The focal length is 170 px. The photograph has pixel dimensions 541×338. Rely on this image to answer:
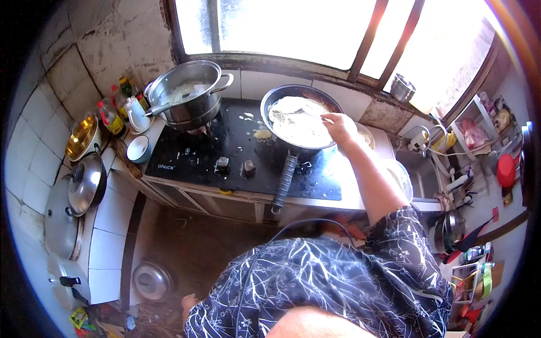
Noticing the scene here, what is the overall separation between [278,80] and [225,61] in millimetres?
262

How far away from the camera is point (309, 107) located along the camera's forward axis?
0.616m

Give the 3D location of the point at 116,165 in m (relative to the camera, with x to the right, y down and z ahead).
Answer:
(-0.830, -0.011, 0.665)

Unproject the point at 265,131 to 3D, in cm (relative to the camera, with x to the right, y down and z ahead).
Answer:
(-1.5, -13.6, 65.0)

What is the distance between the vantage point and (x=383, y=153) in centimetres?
77.2

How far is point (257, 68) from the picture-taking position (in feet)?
2.297

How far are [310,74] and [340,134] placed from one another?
464 millimetres

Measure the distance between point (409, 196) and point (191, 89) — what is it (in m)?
1.034

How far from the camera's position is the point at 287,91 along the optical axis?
631 millimetres

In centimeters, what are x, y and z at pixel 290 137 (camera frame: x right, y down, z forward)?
(6.7, -9.5, 54.6)

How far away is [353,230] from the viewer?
85.6 cm

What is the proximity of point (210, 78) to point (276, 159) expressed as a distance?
0.370m

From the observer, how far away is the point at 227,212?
1096mm

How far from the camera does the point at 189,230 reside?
118.3 centimetres

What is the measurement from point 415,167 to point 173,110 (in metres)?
1.470

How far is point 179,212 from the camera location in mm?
1134

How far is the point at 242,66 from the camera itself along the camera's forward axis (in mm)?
691

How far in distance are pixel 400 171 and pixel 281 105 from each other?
0.678 metres
